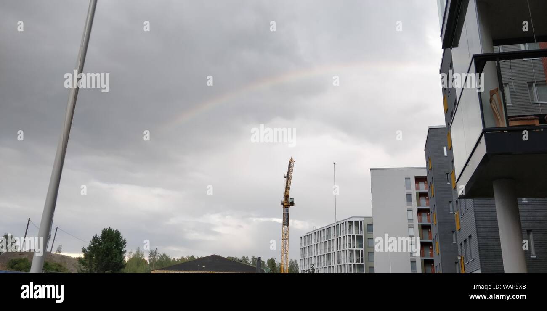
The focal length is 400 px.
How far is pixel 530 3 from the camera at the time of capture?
9867 mm

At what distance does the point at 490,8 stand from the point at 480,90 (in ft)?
9.74

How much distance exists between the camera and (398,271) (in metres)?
73.7

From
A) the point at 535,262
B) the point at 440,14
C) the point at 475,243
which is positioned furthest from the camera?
the point at 475,243

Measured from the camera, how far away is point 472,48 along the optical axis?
31.7 feet

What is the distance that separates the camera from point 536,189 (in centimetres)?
996

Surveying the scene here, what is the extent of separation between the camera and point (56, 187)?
726 cm

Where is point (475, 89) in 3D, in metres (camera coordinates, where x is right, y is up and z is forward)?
(4.31, 1.42, 8.45)

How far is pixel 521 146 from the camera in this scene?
791 cm

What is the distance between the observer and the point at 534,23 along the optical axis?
10.4 m

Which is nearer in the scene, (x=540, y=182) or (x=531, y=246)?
(x=540, y=182)

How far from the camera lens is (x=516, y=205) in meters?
9.09

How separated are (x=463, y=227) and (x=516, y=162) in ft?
74.3

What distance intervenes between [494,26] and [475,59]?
8.69ft

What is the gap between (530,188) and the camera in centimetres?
995

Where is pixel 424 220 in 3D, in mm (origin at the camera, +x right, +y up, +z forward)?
(27685, -11821, 72375)

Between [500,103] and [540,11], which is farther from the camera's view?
[540,11]

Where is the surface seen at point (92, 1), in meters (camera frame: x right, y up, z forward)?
(-3.99, 3.40, 8.71)

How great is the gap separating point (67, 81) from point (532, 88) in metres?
9.83

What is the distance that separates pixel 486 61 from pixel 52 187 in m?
9.02

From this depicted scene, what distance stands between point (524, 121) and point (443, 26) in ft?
16.8
